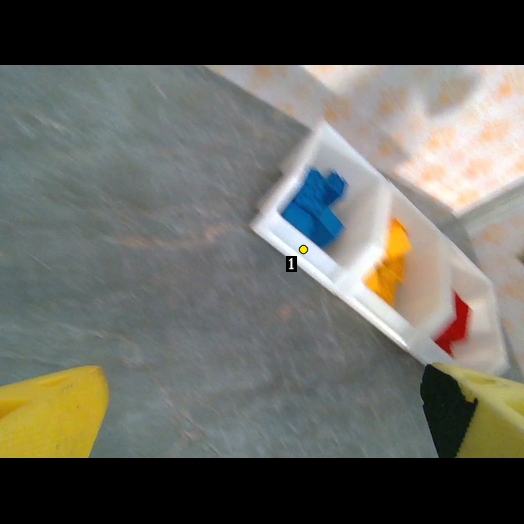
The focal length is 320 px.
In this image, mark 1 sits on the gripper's right.
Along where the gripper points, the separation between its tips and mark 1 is 24 centimetres.
